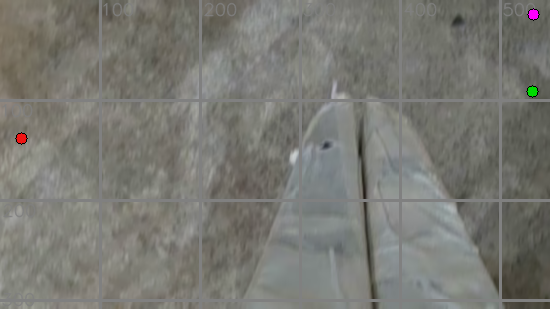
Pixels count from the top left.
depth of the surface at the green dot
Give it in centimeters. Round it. 62 centimetres
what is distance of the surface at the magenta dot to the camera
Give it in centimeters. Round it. 62 centimetres
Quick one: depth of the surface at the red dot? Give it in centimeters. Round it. 60 centimetres
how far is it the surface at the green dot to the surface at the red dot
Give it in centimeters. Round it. 50 centimetres
